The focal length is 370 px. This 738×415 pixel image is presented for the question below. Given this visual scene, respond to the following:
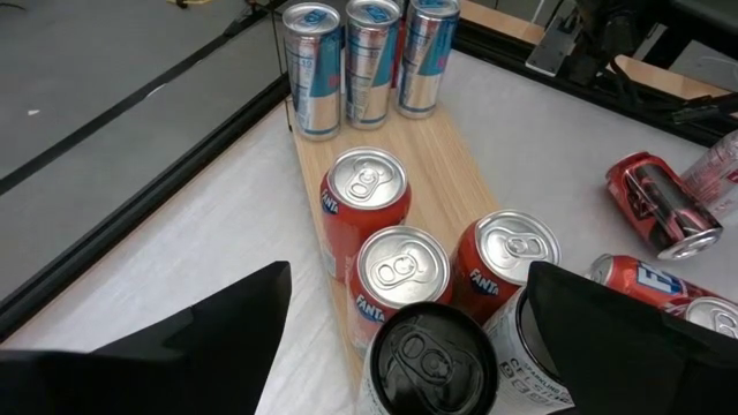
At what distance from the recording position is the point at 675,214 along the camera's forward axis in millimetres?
398

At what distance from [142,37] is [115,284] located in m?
2.27

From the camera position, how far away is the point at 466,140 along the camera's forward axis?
51.8 centimetres

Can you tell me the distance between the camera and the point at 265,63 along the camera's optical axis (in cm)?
203.5

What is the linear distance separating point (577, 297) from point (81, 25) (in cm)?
283.7

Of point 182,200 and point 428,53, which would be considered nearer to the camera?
point 428,53

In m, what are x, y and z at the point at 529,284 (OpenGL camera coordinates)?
(0.045, -0.021, -0.105)

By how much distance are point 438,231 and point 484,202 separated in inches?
2.68

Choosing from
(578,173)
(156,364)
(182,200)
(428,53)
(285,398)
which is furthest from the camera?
(578,173)

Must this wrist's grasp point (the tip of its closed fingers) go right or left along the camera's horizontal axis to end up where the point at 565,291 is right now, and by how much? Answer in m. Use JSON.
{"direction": "right", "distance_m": 0.035}

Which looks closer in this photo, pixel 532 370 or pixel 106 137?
pixel 532 370

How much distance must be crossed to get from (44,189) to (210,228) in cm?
154.6

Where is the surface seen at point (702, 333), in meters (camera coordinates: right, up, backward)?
(0.057, -0.021, -0.064)

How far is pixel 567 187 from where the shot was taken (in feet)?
1.58

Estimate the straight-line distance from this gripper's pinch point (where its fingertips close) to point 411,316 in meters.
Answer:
0.06

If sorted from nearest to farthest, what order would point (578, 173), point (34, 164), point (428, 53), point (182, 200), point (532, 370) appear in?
point (532, 370) → point (428, 53) → point (182, 200) → point (578, 173) → point (34, 164)

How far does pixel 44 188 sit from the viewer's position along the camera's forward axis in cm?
146.7

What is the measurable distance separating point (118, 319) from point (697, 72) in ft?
3.44

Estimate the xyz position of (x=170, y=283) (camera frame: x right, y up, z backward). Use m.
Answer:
(-0.201, -0.071, -0.369)

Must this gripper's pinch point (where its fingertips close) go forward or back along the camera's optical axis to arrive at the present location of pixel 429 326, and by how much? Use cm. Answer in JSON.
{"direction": "forward", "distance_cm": 5.5}

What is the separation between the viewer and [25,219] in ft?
4.54

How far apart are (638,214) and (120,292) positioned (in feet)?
1.85

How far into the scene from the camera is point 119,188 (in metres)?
1.49

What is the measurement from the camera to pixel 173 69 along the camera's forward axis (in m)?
1.94

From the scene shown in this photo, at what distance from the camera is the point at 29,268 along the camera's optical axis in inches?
48.55

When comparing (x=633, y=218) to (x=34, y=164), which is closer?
(x=633, y=218)

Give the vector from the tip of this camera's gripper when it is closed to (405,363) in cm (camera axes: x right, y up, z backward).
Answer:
(0.4, -4.4, -4.5)
